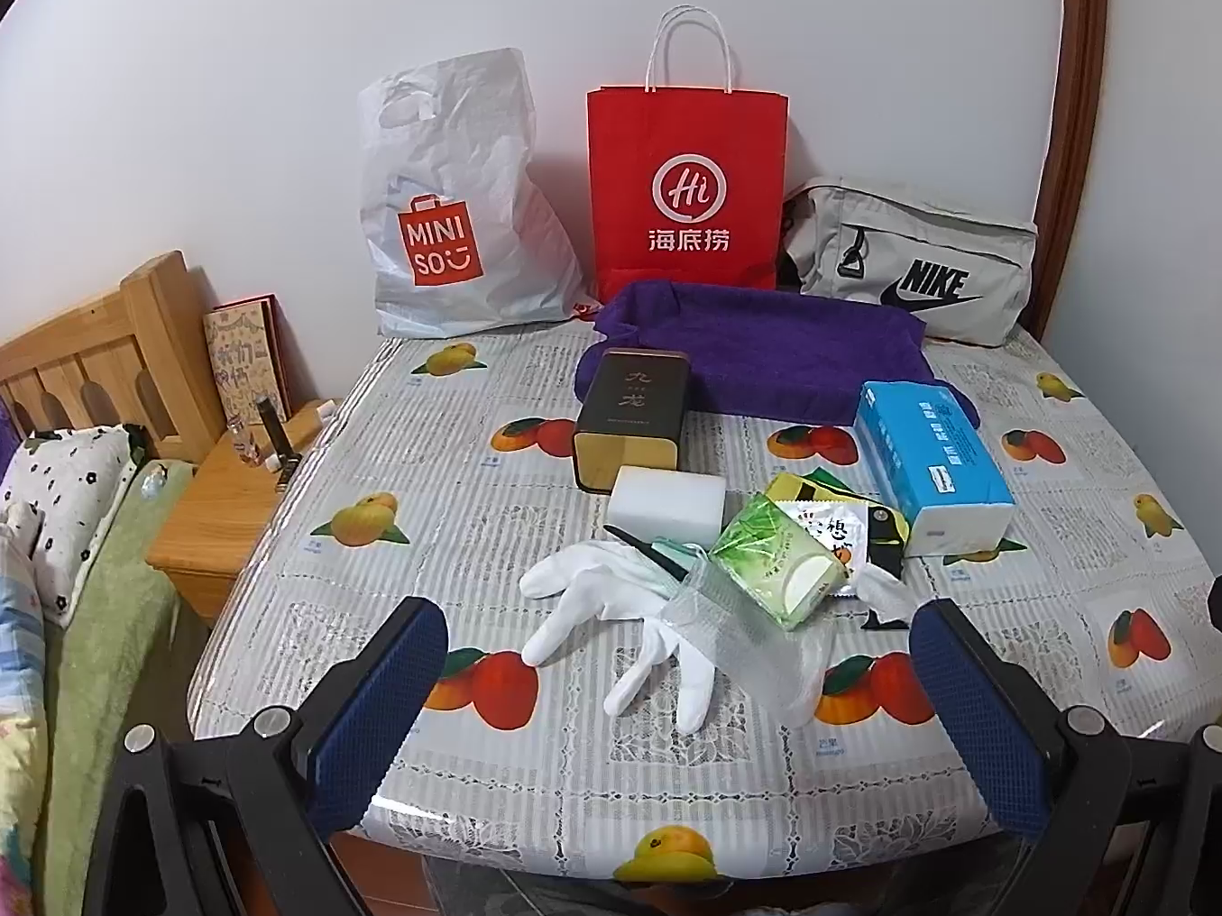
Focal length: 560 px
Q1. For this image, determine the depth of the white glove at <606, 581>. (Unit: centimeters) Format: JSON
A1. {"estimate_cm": 32.6}

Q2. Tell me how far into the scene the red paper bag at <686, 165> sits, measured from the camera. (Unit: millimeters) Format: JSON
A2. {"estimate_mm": 577}

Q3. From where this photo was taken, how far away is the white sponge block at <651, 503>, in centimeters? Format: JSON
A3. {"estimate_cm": 38.6}

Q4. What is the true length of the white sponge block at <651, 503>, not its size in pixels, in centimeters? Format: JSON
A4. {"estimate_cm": 7.9}

